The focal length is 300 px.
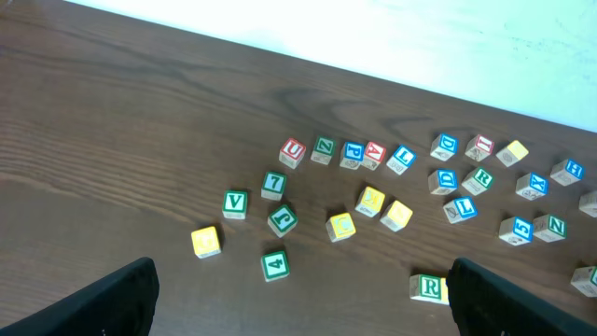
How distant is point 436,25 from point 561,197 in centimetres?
37.2

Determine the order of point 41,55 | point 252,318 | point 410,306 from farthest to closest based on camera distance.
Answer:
point 41,55 > point 410,306 > point 252,318

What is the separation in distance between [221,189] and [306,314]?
0.689ft

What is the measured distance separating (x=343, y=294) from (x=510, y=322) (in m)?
0.368

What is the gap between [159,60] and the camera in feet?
1.758

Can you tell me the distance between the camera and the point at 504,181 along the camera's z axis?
52.4 cm

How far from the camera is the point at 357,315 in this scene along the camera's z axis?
40.0 cm

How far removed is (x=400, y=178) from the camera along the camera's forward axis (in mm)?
498

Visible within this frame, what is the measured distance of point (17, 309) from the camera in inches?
13.86

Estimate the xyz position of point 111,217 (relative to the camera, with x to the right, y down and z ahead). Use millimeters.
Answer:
(-258, 67, 410)

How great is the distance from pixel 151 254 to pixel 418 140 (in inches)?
18.05

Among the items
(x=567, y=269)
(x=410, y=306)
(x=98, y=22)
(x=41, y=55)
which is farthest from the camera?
(x=98, y=22)

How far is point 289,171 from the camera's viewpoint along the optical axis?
47.7cm

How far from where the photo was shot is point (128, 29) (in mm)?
557

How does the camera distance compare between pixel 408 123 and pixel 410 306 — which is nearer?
pixel 410 306

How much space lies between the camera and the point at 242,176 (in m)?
0.462

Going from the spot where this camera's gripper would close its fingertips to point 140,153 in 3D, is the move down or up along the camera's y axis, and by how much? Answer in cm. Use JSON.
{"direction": "up", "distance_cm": 5.6}

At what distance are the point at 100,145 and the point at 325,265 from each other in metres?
0.378

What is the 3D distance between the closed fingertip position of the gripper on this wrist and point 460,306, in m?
0.049

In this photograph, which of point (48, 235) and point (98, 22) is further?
point (98, 22)

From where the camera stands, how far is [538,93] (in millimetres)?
551

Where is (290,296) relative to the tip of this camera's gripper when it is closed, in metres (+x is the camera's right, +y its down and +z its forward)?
(-0.012, 0.135, 0.304)

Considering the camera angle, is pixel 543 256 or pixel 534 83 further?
pixel 534 83

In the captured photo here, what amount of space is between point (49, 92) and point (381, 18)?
544 mm

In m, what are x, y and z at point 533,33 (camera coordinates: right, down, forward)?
(0.353, -0.205, 0.455)

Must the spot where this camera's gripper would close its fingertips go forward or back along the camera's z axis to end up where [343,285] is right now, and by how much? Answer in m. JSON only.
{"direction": "forward", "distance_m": 0.319}

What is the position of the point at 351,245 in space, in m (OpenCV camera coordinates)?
(0.073, 0.112, 0.439)
